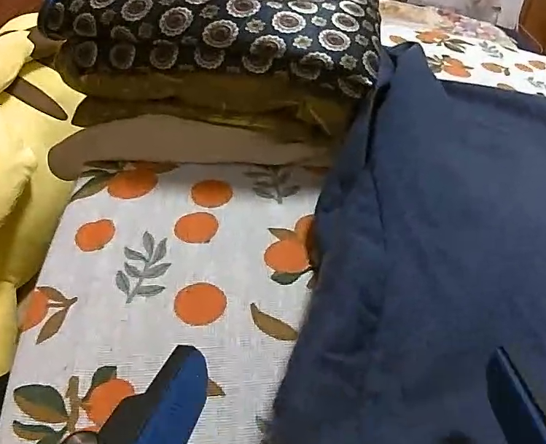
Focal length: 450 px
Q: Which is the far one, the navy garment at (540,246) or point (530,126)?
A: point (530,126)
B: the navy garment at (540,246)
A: A
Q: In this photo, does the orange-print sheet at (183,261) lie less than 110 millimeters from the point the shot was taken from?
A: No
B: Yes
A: A
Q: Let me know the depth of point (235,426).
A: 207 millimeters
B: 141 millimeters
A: B
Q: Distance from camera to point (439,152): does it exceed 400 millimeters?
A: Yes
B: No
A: B
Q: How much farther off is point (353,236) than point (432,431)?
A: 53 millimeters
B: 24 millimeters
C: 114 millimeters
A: A
